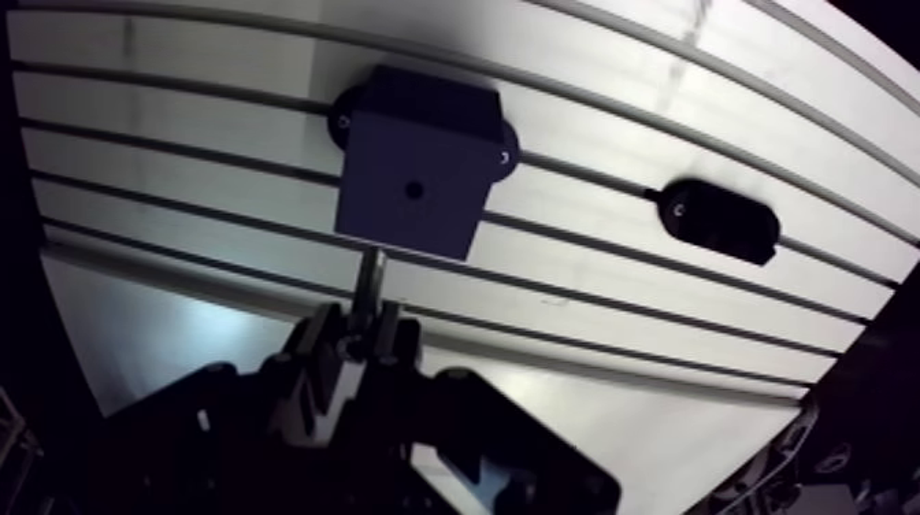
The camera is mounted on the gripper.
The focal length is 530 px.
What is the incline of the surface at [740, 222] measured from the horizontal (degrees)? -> 69
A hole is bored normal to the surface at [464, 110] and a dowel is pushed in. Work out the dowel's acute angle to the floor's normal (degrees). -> 90
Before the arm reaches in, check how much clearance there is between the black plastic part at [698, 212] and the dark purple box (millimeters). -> 127
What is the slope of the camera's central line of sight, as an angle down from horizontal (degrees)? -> 51
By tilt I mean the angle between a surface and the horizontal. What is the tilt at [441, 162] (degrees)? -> 2
